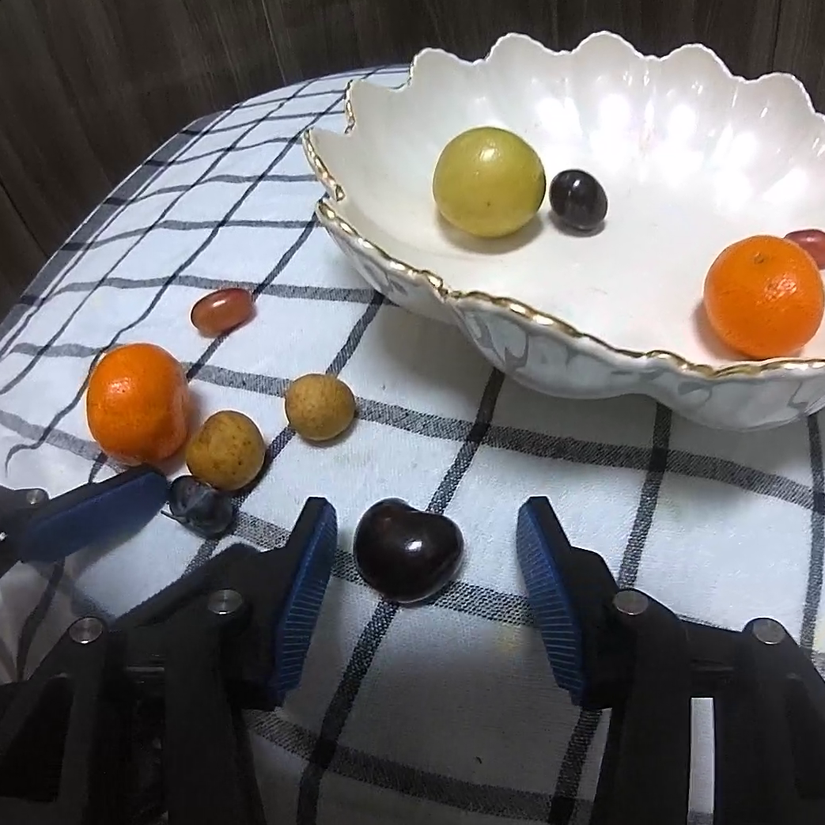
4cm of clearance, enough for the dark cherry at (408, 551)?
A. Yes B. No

A. Yes

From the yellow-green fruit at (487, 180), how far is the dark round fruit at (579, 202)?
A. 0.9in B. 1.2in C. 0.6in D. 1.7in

D. 1.7in

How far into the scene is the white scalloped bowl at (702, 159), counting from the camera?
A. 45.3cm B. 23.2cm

B. 23.2cm

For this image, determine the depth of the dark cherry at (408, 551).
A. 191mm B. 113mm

B. 113mm

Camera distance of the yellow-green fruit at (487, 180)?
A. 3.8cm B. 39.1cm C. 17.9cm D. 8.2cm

C. 17.9cm

